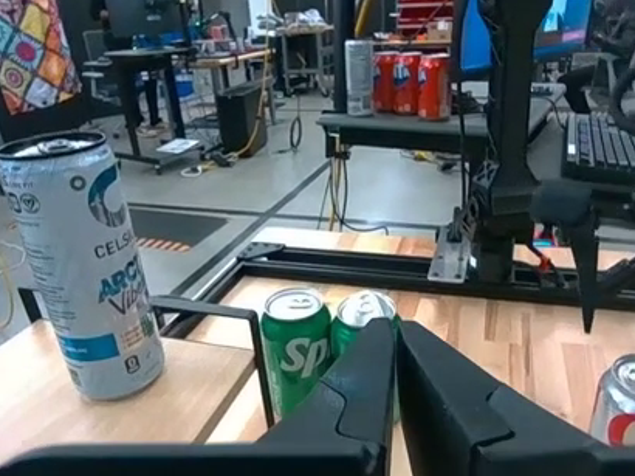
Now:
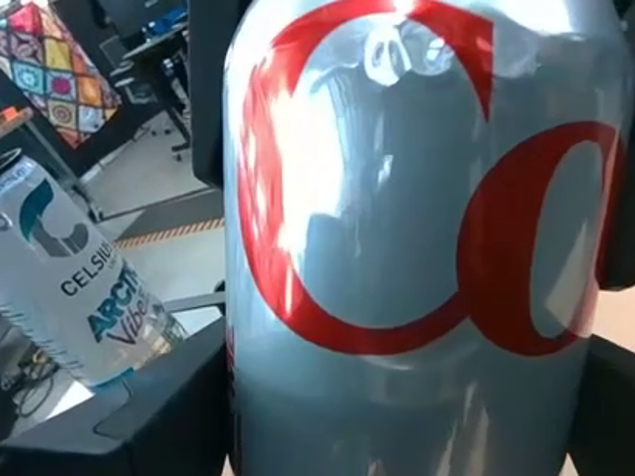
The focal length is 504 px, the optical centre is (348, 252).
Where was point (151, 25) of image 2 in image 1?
[141, 36]
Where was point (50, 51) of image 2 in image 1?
[29, 17]
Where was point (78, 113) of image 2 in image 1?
[30, 84]
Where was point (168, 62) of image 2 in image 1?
[144, 75]
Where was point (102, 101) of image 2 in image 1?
[62, 83]
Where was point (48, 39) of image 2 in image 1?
[33, 5]
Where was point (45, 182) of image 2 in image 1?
[114, 164]
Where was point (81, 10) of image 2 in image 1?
out of view
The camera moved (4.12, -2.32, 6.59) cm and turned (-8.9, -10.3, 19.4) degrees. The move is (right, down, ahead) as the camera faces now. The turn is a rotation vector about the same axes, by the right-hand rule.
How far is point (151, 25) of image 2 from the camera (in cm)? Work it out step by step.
Match in image 1: (141, 36)
Lens distortion: small
Corrected for the turn = (141, 36) rotated by (8.9, 10.3, -19.4) degrees = (157, 25)
Shift in x = 157 - 151 = 6 px, too small to triangulate
Depth by eye: about 376.8 cm
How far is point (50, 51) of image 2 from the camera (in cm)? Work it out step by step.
Match in image 1: (29, 17)
Lens distortion: small
Corrected for the turn = (29, 17) rotated by (8.9, 10.3, -19.4) degrees = (59, 51)
Shift in x = 59 - 50 = 9 px, too small to triangulate
Depth by eye: about 477.8 cm
